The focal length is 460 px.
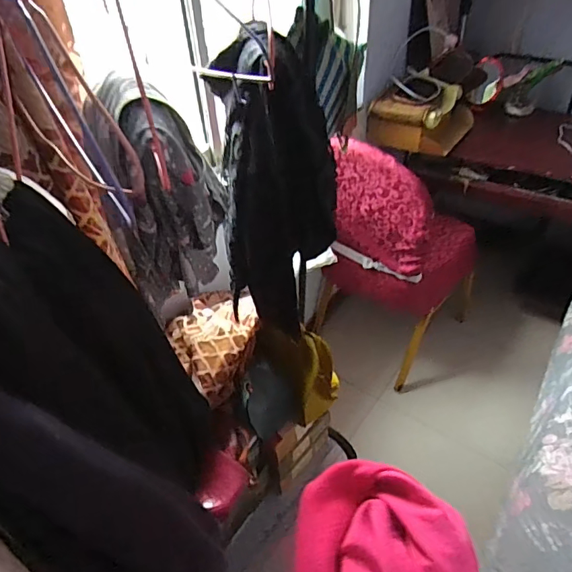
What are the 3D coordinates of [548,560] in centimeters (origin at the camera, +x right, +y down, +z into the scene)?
(47.1, 49.3, 83.5)

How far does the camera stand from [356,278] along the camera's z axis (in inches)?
64.19

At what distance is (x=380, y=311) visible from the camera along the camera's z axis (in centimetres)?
168.4

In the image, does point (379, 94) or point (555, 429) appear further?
point (379, 94)

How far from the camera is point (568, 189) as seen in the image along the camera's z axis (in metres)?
1.605

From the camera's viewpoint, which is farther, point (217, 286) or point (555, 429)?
point (217, 286)

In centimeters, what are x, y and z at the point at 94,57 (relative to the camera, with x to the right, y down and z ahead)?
(-29.7, -35.4, 72.0)

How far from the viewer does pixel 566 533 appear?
0.860 metres

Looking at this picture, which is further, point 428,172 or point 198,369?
point 428,172

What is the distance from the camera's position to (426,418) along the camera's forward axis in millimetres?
1723

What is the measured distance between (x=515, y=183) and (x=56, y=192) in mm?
1632

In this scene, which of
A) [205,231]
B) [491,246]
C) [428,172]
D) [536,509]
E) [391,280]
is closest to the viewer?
[205,231]

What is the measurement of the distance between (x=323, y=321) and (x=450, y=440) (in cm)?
63.3

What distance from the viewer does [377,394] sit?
179.4 cm

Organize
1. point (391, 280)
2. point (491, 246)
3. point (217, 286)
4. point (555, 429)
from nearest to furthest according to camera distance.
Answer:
point (555, 429)
point (217, 286)
point (391, 280)
point (491, 246)

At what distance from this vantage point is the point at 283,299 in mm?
852

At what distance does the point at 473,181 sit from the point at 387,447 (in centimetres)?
104.5

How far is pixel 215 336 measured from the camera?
41.19 inches

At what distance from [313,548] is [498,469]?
4.701 ft

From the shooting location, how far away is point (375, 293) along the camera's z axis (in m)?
1.627

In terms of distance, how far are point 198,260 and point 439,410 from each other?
1.315m

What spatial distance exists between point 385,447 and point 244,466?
873 mm

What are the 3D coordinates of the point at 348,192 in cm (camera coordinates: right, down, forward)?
(18.3, -27.4, 136.8)
